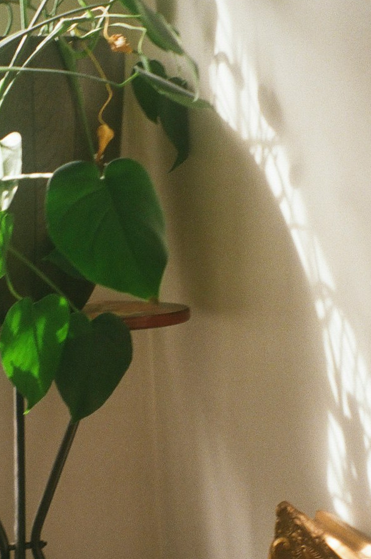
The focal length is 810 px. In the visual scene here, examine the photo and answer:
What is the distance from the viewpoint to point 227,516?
1241 mm

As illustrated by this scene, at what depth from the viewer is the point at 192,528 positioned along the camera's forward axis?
4.65 ft

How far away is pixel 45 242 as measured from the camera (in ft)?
3.40

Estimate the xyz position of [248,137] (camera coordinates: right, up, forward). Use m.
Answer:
(0.08, 0.18, 1.07)

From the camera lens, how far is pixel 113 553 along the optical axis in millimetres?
1573

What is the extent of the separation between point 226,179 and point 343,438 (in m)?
0.43

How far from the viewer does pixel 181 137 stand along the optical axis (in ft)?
4.00

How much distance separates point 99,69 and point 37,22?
134 millimetres

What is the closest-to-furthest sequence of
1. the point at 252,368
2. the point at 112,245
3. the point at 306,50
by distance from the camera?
the point at 112,245 → the point at 306,50 → the point at 252,368

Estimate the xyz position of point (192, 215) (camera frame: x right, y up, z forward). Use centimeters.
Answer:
(1, 10, 130)

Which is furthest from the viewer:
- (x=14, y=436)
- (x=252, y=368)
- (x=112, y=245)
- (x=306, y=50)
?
(x=14, y=436)

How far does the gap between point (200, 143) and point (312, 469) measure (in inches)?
21.0

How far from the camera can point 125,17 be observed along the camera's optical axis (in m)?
1.03

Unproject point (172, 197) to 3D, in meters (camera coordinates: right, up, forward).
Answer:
(-0.02, 0.14, 1.38)

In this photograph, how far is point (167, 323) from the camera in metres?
1.02

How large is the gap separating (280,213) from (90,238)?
1.06 ft

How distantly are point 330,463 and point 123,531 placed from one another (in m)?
0.78

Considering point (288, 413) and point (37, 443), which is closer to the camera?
point (288, 413)

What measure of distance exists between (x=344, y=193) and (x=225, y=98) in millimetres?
363

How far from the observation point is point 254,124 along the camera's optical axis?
3.44 ft

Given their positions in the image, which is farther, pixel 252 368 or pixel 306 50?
pixel 252 368

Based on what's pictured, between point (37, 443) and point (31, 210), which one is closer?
point (31, 210)

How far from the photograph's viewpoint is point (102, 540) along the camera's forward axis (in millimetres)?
1565
